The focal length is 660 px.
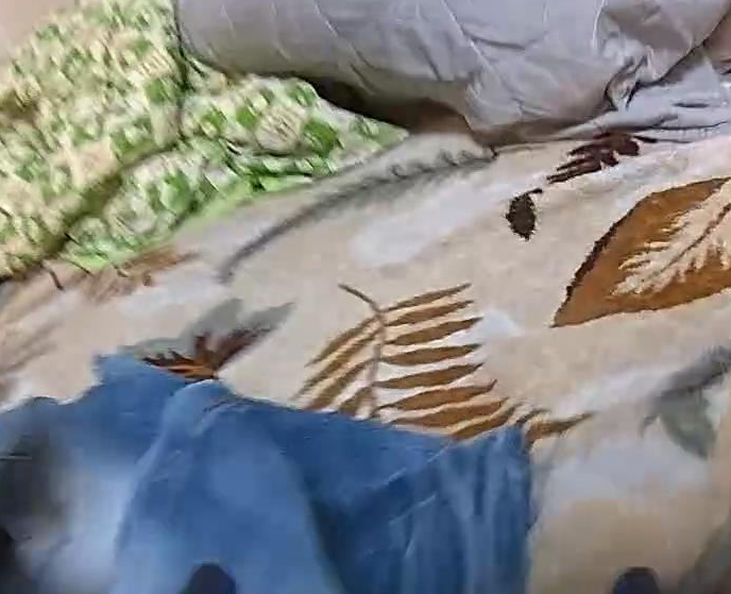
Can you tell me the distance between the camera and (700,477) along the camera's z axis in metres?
0.18

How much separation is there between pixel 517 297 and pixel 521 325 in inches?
0.91

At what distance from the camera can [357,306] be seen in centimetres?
39.2

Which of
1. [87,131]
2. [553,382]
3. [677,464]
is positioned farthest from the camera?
[87,131]

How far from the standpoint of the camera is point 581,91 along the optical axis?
42.5cm

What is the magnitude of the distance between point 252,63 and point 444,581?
550 mm

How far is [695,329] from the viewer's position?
0.27m

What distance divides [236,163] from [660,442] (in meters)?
0.50

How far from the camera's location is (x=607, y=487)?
0.19m

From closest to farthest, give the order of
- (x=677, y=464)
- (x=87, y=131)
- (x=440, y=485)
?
(x=677, y=464)
(x=440, y=485)
(x=87, y=131)

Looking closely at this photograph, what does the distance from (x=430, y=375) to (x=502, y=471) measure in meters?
0.11

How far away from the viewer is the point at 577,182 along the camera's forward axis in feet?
1.26

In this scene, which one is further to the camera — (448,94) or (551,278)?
(448,94)

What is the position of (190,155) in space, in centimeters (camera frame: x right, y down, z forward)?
(-16.9, -14.0, 61.1)

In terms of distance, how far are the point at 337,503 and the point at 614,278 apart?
0.19 m

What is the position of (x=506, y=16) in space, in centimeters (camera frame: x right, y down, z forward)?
(9.5, -20.2, 42.8)

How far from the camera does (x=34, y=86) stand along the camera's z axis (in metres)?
0.74

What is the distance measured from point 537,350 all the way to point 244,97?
42.6 cm

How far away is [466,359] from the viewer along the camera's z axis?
32.0cm

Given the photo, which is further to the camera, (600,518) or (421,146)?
(421,146)

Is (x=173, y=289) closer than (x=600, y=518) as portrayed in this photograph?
No

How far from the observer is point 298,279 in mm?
443

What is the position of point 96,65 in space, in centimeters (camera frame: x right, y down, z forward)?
(-31.5, -27.9, 68.9)
